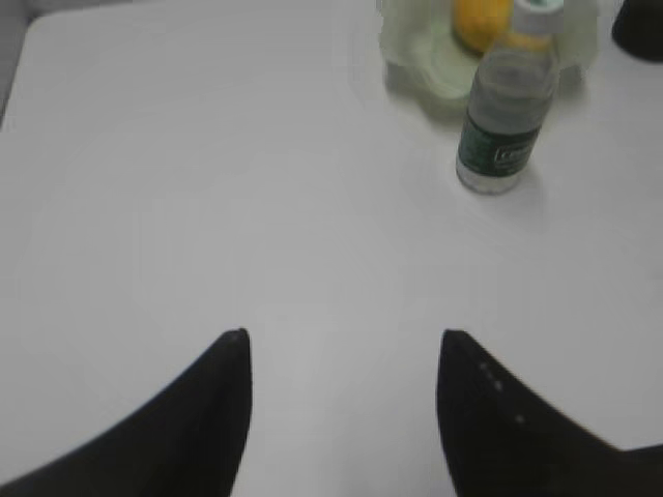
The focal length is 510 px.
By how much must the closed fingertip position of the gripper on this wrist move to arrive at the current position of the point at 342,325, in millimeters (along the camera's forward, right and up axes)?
(269, 6, -41)

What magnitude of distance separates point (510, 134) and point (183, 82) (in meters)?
0.343

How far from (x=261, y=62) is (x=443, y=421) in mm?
505

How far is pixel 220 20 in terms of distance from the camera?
0.595 m

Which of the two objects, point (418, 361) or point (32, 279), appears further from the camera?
point (32, 279)

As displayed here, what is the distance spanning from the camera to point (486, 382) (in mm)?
92

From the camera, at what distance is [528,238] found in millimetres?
421

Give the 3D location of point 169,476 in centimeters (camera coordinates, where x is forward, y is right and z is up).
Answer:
(6.8, -2.1, -3.2)

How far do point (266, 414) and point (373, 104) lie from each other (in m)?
0.311

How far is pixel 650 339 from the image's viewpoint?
37.3cm

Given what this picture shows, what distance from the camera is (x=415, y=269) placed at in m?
0.411

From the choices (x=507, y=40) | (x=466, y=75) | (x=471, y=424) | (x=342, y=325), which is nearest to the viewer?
(x=471, y=424)

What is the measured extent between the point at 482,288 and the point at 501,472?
0.334 metres

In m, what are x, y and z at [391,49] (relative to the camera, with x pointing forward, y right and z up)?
(0.506, 0.059, 0.180)

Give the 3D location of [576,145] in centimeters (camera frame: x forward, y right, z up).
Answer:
(47.0, 22.4, 7.8)

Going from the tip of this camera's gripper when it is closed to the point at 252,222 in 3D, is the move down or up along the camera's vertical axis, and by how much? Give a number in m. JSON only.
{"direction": "up", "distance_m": 0.039}

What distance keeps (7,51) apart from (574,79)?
1.961 feet

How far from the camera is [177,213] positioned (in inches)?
17.83

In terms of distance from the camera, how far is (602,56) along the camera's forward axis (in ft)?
1.736

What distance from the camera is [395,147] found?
0.480m

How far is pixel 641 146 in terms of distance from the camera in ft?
1.527

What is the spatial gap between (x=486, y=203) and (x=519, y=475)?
39.0cm

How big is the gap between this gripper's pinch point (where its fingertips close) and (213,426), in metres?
0.038

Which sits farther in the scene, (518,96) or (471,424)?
(518,96)

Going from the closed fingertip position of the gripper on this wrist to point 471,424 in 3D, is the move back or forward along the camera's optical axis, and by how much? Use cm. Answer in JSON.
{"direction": "back", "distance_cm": 2.7}

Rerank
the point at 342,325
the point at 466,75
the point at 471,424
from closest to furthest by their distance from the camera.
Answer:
the point at 471,424 → the point at 342,325 → the point at 466,75

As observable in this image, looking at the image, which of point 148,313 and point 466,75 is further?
point 466,75
